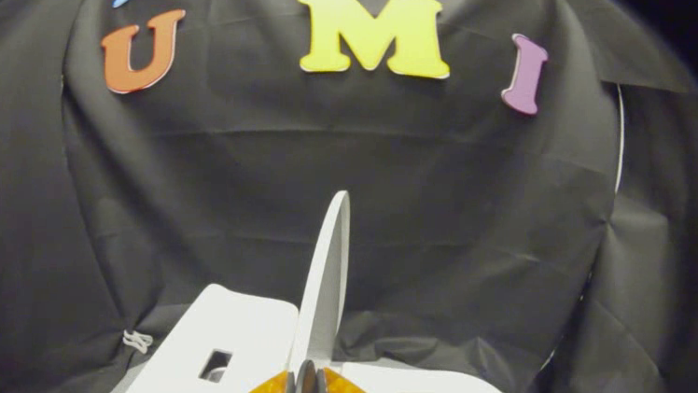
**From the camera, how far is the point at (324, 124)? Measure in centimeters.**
84.7

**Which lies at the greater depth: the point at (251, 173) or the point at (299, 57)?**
point at (251, 173)

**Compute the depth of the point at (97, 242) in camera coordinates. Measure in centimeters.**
89.2

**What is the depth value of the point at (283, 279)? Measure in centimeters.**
107.1

